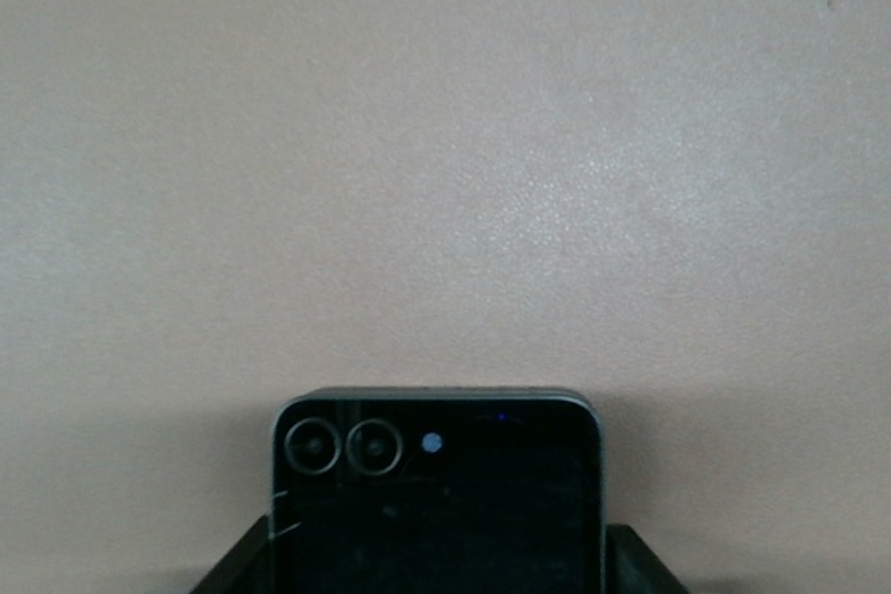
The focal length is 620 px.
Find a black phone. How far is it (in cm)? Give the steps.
Pixel: (438, 529)
Endpoints: (272, 533), (602, 533)
Apparent size = 602 - 272 = 330 px
True size: about 7.0 cm
Depth = focal length * true size / apparent size = 620 * 7.0 / 330 = 13.2 cm
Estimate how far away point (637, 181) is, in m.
0.143
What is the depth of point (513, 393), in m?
0.135
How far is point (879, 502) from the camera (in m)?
0.139
